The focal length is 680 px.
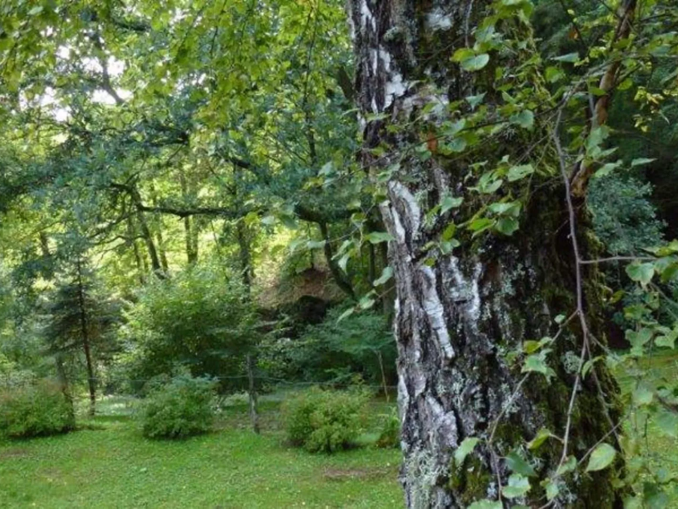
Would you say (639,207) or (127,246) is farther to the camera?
(127,246)

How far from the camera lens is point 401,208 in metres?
1.41

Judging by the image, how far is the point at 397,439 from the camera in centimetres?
783

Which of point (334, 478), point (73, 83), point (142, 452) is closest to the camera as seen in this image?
point (73, 83)

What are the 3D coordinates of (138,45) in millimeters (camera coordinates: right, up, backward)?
(-1297, 1345, -4368)

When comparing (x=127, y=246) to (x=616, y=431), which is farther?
(x=127, y=246)

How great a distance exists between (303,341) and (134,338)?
122 inches

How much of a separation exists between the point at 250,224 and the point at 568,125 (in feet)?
2.54

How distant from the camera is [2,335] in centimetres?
1482

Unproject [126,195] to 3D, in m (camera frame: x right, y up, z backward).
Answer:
(-3.84, 1.07, -12.22)

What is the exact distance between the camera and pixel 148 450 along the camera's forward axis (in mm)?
8700

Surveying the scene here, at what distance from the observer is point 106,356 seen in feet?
44.2

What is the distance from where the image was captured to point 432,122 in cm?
129

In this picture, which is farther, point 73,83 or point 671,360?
point 671,360

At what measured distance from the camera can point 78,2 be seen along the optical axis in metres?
2.16

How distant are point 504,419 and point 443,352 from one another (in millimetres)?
170

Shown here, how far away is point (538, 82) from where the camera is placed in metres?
1.42

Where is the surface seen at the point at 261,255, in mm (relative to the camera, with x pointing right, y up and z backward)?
(-2307, -35, -20078)

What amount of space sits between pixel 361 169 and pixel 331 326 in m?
11.1

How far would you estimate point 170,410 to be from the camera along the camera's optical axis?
358 inches

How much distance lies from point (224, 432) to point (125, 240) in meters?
7.54

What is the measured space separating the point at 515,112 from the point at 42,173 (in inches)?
408

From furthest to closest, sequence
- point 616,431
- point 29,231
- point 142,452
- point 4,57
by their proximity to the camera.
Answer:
point 29,231
point 142,452
point 4,57
point 616,431
